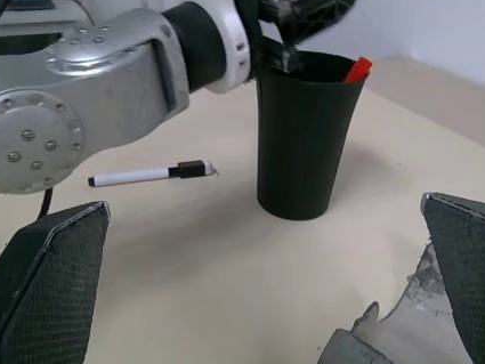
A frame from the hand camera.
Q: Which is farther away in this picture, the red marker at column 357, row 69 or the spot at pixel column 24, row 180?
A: red marker at column 357, row 69
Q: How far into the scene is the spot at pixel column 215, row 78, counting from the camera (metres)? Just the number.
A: 0.250
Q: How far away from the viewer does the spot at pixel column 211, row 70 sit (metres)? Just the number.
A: 0.243
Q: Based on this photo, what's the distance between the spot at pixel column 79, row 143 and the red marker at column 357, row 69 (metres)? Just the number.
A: 0.193
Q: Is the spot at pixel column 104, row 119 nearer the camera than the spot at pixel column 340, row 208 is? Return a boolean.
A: True
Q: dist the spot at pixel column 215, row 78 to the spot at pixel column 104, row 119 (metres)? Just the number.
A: 0.069
